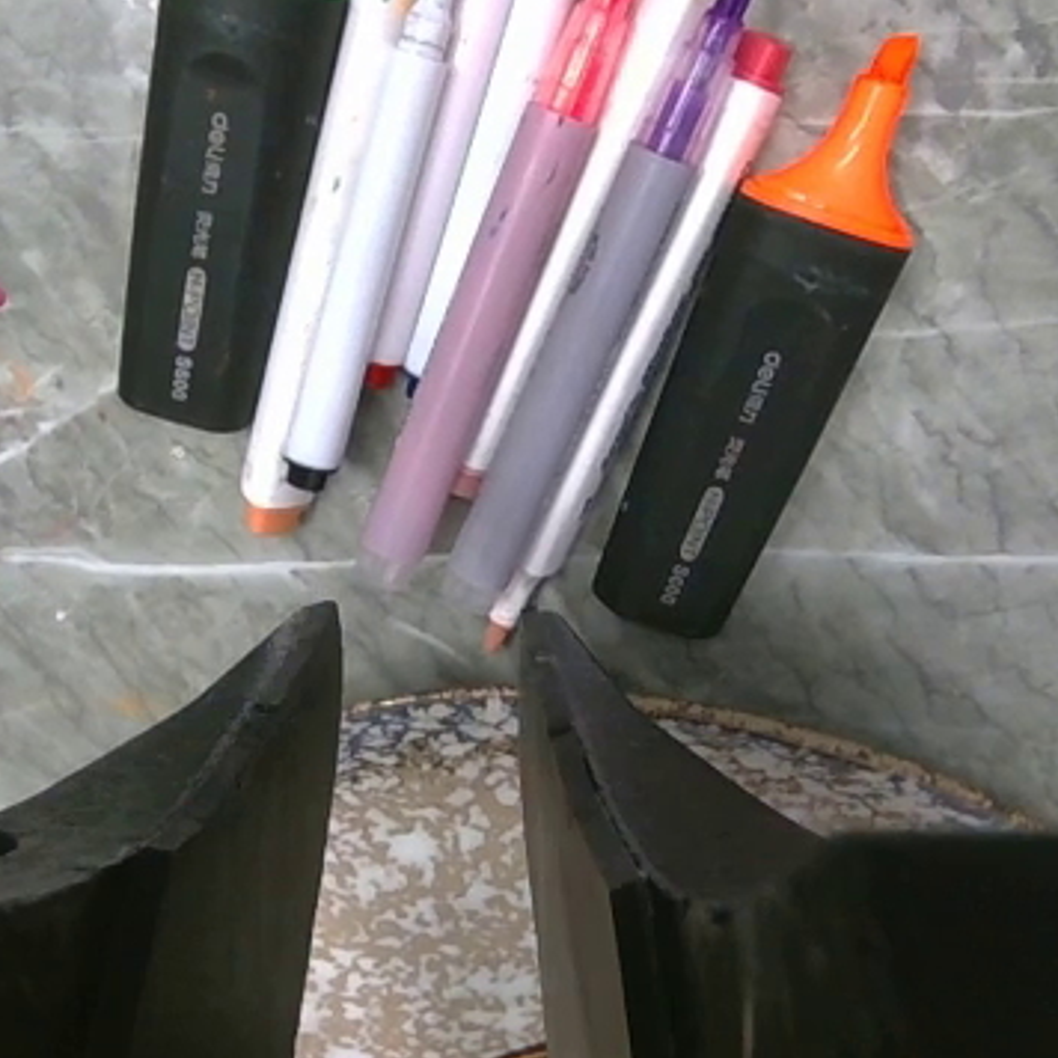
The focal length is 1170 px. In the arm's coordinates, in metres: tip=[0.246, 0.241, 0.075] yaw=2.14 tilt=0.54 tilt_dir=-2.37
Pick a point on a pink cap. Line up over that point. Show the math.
Pink cap: pixel (762, 57)
Going straight down, the gripper lands at: (471, 503)
Gap right in the image ~ 0.043 m
Gap up in the image ~ 0.069 m
Image right, in the arm's axes = (cos(yaw), sin(yaw)) = (cos(2.14), sin(2.14)) = (-0.539, 0.842)
Image up, in the arm's axes = (-sin(yaw), cos(yaw)) = (-0.842, -0.539)
Move = gap right * image right + gap up * image up = 0.043 * (-0.539, 0.842) + 0.069 * (-0.842, -0.539) = (-0.081, -0.001) m
Target = tip + move = (0.246, 0.241) + (-0.081, -0.001) = (0.165, 0.240) m
Length of the move = sqrt((-0.081)**2 + (-0.001)**2) = 0.081 m
Lined up already (within 0.02 m)? 0.081 >= 0.02, so no
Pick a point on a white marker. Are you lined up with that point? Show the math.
White marker: pixel (414, 87)
Going straight down, the gripper lands at: (471, 503)
Gap right in the image ~ -0.007 m
Gap up in the image ~ 0.065 m
Image right, in the arm's axes = (cos(yaw), sin(yaw)) = (cos(2.14), sin(2.14)) = (-0.539, 0.842)
Image up, in the arm's axes = (-sin(yaw), cos(yaw)) = (-0.842, -0.539)
Move = gap right * image right + gap up * image up = -0.007 * (-0.539, 0.842) + 0.065 * (-0.842, -0.539) = (-0.051, -0.041) m
Target = tip + move = (0.246, 0.241) + (-0.051, -0.041) = (0.195, 0.200) m
Length of the move = sqrt((-0.051)**2 + (-0.041)**2) = 0.065 m
Lined up (within 0.02 m)? 0.065 >= 0.02, so no
